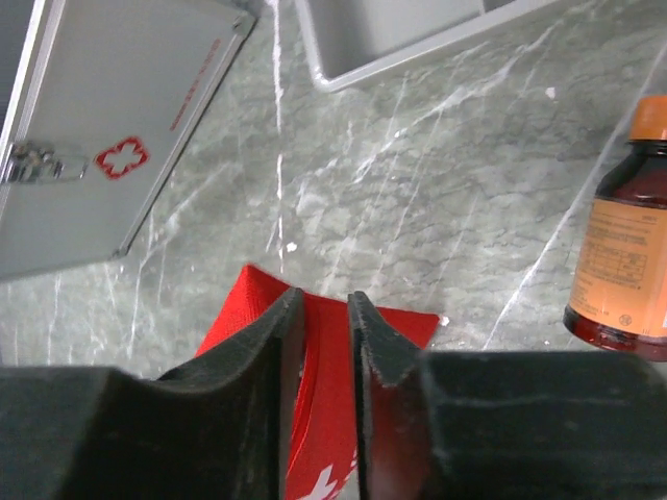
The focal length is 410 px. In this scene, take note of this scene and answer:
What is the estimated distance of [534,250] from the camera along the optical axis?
0.208m

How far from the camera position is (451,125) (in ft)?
0.715

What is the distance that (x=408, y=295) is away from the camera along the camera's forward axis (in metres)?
0.247

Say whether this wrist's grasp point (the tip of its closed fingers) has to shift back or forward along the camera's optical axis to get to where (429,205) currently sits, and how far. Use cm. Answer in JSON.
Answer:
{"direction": "forward", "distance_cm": 8.2}

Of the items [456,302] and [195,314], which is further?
[195,314]

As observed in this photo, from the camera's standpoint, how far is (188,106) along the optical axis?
28.5 cm

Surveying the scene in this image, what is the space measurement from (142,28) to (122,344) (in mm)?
315

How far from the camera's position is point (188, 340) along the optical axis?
0.359 meters

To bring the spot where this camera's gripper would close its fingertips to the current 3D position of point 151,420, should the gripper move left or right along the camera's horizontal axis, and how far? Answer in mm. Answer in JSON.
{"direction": "left", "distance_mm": 18}

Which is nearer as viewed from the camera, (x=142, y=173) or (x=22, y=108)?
(x=22, y=108)

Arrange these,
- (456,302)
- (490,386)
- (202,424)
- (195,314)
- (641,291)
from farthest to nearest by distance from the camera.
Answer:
(195,314)
(456,302)
(641,291)
(202,424)
(490,386)

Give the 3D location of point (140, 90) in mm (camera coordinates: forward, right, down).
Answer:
(247, -122, -95)

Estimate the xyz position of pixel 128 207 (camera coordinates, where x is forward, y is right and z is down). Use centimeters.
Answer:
(33.1, -17.3, -3.2)

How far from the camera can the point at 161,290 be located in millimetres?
365

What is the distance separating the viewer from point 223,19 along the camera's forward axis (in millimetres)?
248

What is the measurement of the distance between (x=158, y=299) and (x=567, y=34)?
356mm

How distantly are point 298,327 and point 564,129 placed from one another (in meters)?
0.155

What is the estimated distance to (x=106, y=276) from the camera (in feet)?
1.330

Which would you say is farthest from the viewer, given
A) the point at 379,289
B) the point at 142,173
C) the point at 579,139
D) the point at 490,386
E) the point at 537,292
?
the point at 142,173

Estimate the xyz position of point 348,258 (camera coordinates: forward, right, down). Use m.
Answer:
(0.264, 0.005, 0.008)

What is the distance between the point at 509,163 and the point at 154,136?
9.20 inches

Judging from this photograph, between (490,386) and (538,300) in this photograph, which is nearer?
(490,386)

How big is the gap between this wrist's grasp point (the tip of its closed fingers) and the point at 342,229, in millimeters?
116

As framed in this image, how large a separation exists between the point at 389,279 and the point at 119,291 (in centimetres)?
28.9

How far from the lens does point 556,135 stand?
0.195 m

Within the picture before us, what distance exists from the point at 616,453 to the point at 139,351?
441mm

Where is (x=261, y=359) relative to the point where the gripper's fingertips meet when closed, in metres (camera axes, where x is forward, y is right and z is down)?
(-0.063, -0.014, 0.007)
